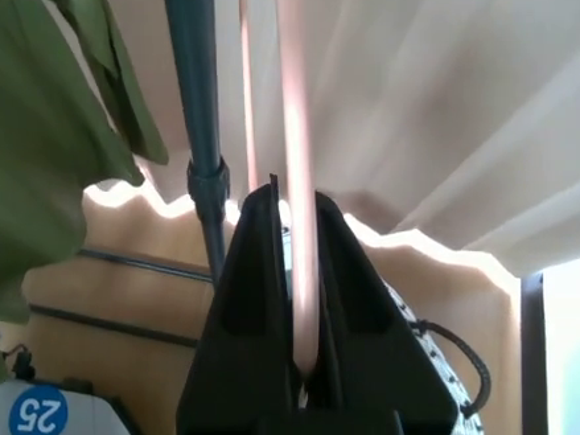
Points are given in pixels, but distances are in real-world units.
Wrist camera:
Distance (pixel (505,415), pixel (184,349)) = 772 mm.
pixel (554,307) range from camera = 1064 mm.
pixel (184,349) distance from viewpoint = 973 mm.
pixel (554,307) to pixel (168,222) straight line = 949 mm.
pixel (480,317) camera depth = 1099 mm.
depth at pixel (530,259) = 1098 mm.
viewer distance to pixel (139,314) = 982 mm.
